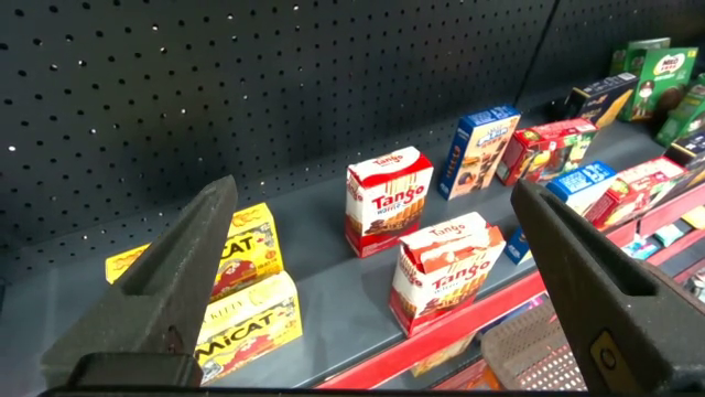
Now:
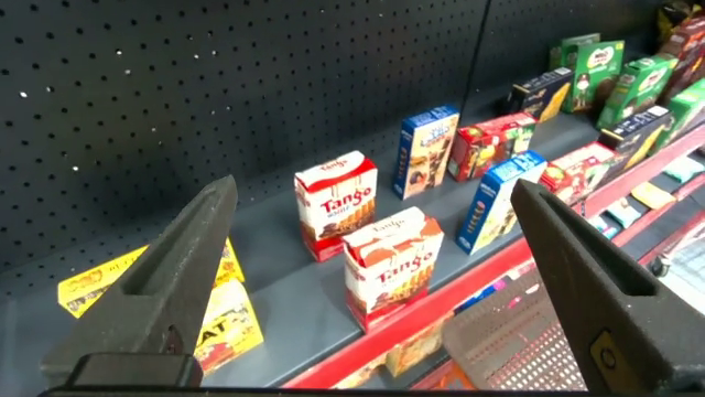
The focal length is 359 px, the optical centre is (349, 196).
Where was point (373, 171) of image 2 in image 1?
[430, 169]
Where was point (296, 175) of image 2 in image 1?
[350, 168]
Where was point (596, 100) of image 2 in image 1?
[658, 110]
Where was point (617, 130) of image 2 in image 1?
[689, 145]
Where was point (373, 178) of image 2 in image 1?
[428, 176]
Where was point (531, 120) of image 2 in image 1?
[591, 127]
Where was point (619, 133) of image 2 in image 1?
[691, 149]
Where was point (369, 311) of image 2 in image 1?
[417, 316]
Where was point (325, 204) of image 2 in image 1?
[377, 200]
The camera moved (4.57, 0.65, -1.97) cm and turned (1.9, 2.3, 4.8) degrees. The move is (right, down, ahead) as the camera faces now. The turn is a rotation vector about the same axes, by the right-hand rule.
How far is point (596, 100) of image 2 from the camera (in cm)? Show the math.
Match in image 1: (658, 110)
Lens distortion: small
With the camera's turn undone = (658, 110) rotated by (-1.9, -2.3, -4.8) degrees = (624, 101)
Disparity in x = 624 − 596 = 28 px
Pixels from centre = 624 − 349 = 275 px
Depth = (focal length × move right − pixels from centre × move ahead) / disparity = (359 × 4.57 − 275 × (-1.97)) / 28 = (1640.63 − (-541.75)) / 28 = 2182.38 / 28 = 77.9 cm
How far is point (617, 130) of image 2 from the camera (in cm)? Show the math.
Match in image 1: (689, 145)
Lens distortion: too large to triangulate
Depth ≈ 56.4 cm
